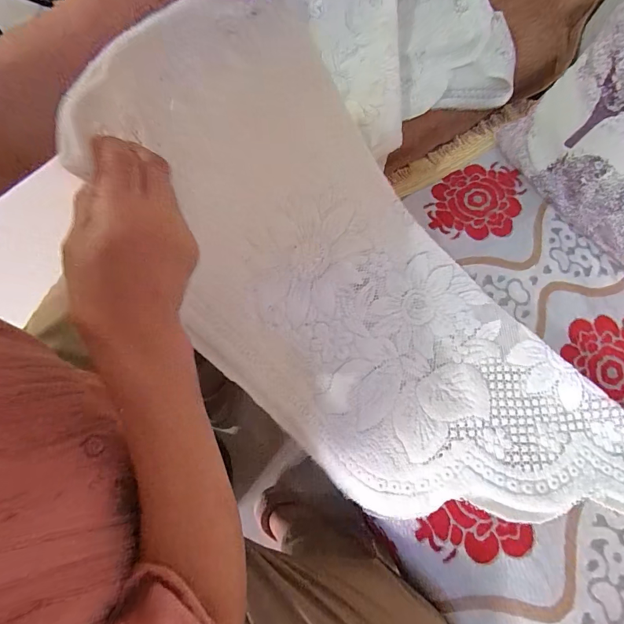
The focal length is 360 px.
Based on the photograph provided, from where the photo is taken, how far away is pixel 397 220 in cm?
45.4

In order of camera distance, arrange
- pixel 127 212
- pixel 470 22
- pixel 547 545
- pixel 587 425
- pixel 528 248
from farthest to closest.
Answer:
1. pixel 470 22
2. pixel 528 248
3. pixel 587 425
4. pixel 547 545
5. pixel 127 212

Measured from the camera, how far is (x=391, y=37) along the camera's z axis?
21.71 inches

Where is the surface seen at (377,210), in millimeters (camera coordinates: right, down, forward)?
(84, -130, 444)

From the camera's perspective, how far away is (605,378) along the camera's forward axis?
42.6 centimetres

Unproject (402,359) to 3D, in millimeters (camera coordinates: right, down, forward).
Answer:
(108, 56, 423)

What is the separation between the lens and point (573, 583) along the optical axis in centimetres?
35.3

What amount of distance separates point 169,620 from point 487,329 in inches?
15.87

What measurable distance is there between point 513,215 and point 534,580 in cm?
44.7

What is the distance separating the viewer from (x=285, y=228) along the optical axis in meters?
0.412

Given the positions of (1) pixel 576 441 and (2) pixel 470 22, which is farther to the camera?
(2) pixel 470 22

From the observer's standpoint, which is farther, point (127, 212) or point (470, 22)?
point (470, 22)

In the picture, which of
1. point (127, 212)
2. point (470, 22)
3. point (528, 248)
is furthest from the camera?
point (470, 22)

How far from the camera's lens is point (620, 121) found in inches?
15.37

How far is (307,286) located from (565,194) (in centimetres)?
38.6

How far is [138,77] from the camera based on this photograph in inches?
10.87

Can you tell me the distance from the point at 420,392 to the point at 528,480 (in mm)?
143

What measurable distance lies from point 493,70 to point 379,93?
218mm

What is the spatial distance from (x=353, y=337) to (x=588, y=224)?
36.5cm

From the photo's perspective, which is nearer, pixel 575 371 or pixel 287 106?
pixel 287 106

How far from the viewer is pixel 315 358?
1.422 feet

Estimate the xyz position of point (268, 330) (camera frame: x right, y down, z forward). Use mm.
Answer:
(-50, 20, 421)

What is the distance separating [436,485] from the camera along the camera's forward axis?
384 millimetres
